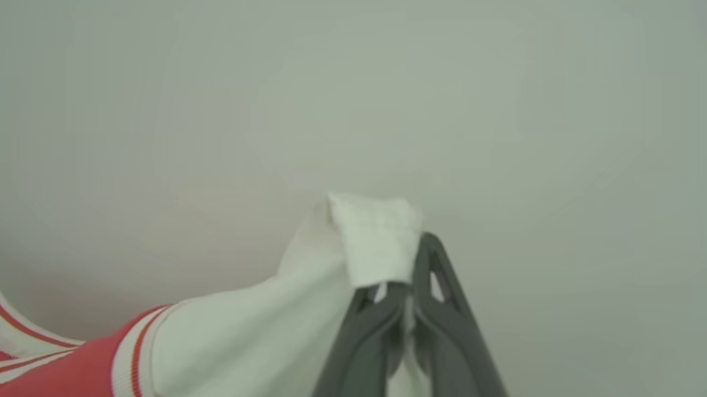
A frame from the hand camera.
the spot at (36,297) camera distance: 33.8 cm
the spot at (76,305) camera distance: 32.9 cm
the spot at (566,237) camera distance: 21.6 cm
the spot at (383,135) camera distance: 21.9 cm
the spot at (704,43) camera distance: 18.3 cm
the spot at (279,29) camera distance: 21.7 cm
